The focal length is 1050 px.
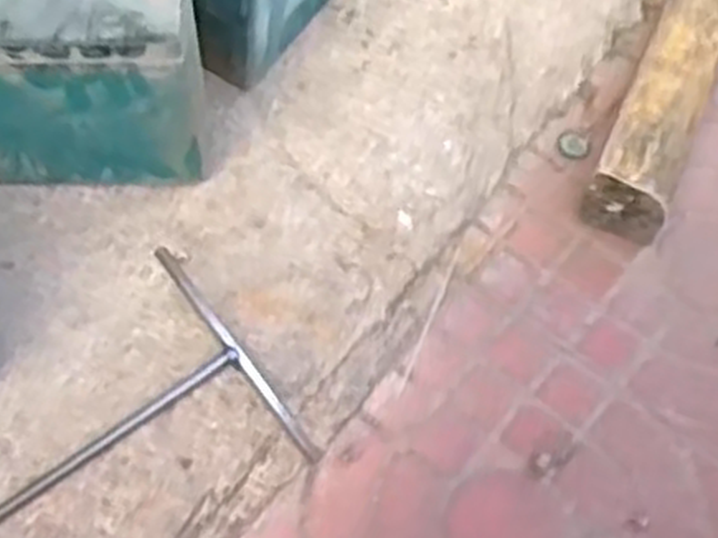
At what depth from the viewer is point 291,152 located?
2.887 ft

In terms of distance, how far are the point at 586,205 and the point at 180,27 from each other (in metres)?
0.368

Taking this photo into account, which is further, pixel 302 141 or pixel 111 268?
pixel 302 141

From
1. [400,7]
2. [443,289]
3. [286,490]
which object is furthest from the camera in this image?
[400,7]

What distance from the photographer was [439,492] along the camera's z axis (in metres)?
0.777

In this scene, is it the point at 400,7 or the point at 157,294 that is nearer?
the point at 157,294

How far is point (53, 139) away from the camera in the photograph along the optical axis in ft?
2.564

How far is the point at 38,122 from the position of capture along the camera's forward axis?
30.18 inches

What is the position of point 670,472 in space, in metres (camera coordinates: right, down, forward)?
(0.232, 0.152, 0.800)

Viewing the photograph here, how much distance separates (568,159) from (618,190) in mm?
98

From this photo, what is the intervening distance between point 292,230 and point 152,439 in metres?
0.206

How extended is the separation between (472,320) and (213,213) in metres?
0.227

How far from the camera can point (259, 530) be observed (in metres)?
0.752

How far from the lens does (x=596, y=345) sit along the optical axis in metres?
0.853

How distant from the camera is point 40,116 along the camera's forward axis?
756 millimetres

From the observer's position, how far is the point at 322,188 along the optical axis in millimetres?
861

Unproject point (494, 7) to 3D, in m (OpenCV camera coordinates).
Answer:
(0.123, -0.240, 0.979)

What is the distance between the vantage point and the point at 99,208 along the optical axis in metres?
0.831

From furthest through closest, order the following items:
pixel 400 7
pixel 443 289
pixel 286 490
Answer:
pixel 400 7 → pixel 443 289 → pixel 286 490

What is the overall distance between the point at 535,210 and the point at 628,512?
0.273 m

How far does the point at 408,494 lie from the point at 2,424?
0.299 m

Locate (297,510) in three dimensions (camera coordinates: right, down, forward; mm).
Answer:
(-45, 177, 760)

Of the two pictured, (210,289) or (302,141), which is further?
(302,141)
